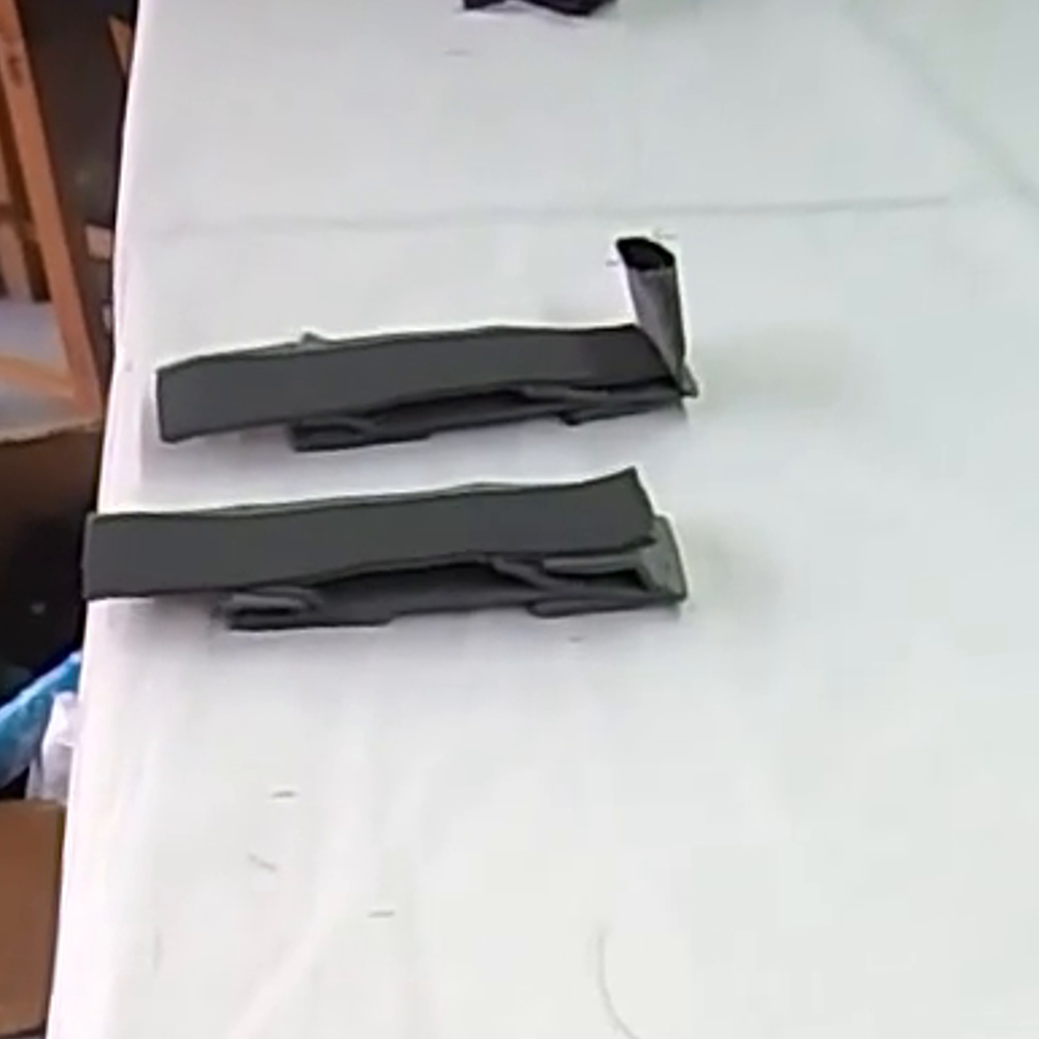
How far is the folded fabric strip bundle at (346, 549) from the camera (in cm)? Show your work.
Endpoints: (84, 587), (675, 538)
Physical size ≈ 20.1 cm
Size in pixels = √((675 - 84)² + (587 - 538)²) = 593 px
Focal length ≈ 1620 px
Depth = focal length · physical size / size in pixels = 1620 · 20.1 / 593 = 54.9 cm
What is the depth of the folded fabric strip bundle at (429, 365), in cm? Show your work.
Endpoints: (157, 430), (684, 313)
Physical size ≈ 20.3 cm
Size in pixels = √((684 - 157)² + (430 - 313)²) = 540 px
Depth = focal length · physical size / size in pixels = 1620 · 20.3 / 540 = 60.9 cm
